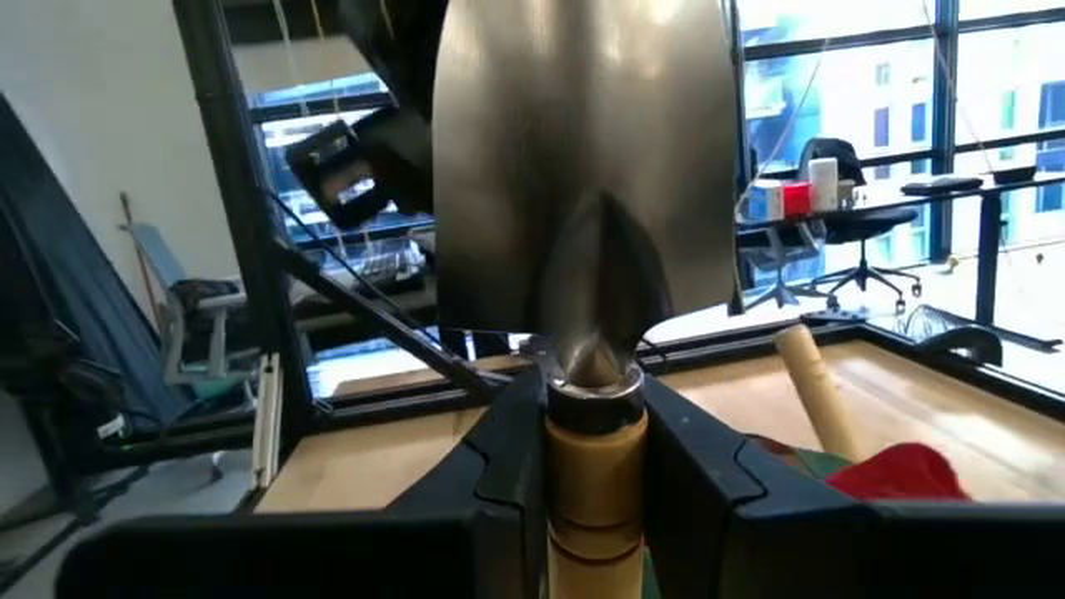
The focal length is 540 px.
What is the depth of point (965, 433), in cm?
46.7
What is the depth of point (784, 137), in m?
3.453
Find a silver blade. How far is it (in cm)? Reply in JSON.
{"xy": [586, 107], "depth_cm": 7.9}
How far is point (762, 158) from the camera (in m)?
3.547
